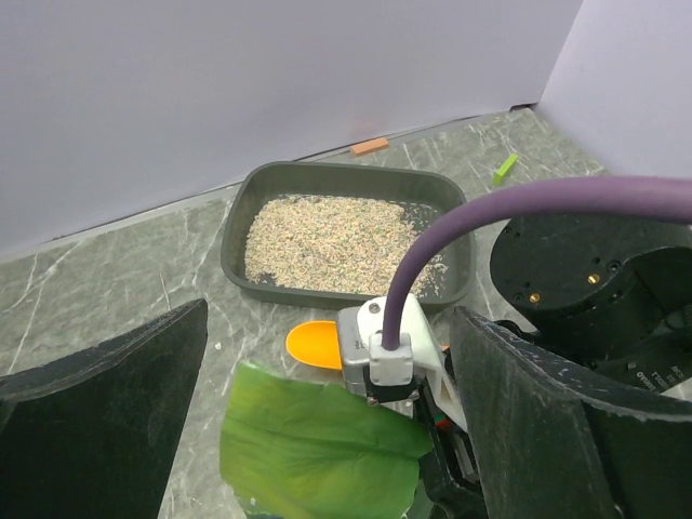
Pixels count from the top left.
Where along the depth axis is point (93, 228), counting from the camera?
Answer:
approximately 69.4 centimeters
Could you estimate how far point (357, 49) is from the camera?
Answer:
approximately 68.9 centimeters
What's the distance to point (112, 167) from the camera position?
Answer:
approximately 65.1 centimeters
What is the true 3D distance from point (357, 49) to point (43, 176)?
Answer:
approximately 51.8 centimeters
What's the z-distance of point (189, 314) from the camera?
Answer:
approximately 13.3 centimeters
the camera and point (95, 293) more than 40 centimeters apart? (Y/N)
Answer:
Y
